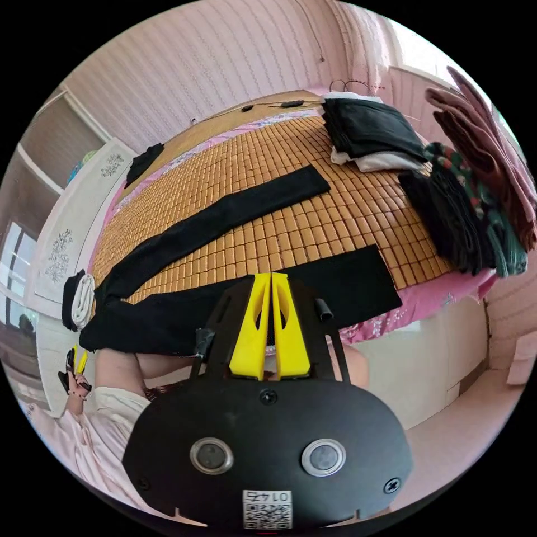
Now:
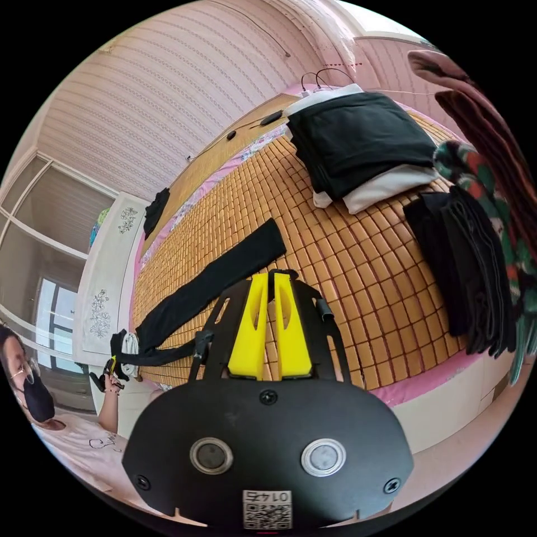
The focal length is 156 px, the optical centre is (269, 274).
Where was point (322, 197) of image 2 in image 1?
[340, 155]
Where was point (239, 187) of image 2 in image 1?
[256, 142]
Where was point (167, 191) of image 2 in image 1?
[161, 146]
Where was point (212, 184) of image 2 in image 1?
[223, 139]
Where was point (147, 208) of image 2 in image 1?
[135, 158]
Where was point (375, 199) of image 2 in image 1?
[379, 166]
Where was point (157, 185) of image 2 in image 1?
[152, 139]
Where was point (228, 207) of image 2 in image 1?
[242, 153]
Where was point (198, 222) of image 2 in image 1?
[203, 164]
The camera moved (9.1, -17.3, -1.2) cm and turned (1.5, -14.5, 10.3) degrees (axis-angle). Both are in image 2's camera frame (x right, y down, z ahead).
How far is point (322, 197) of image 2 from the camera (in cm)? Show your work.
Match in image 1: (340, 155)
Lens distortion: too large to triangulate
Depth by eye ≈ 27.7 cm
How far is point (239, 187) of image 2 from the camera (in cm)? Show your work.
Match in image 1: (256, 142)
Lens distortion: too large to triangulate
Depth by eye ≈ 49.6 cm
